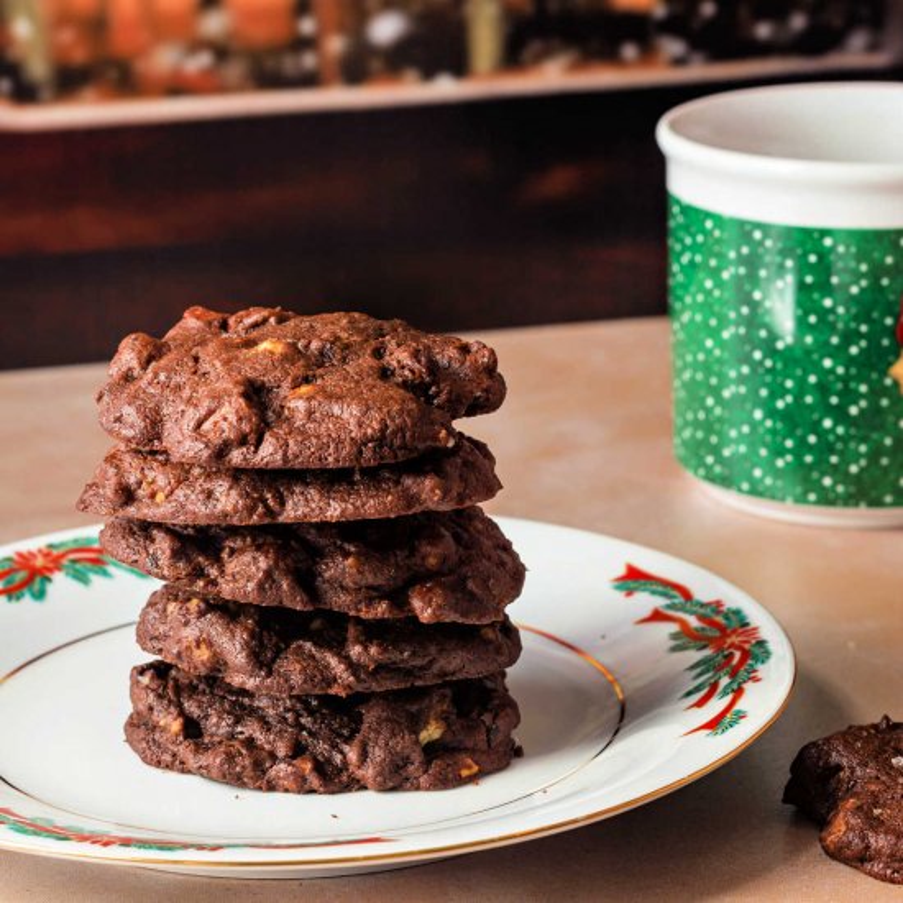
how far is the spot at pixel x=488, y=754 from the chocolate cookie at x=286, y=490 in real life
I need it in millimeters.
Approx. 74 millimetres.

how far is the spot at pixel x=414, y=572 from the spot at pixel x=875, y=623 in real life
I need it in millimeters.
Approx. 166 millimetres.

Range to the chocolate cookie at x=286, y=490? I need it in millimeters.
Approx. 509 millimetres.

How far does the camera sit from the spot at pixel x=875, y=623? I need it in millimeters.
Approx. 651 millimetres.

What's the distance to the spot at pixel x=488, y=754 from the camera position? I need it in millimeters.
Approx. 543 millimetres.

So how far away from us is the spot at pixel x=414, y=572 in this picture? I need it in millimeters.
Approx. 529 millimetres.

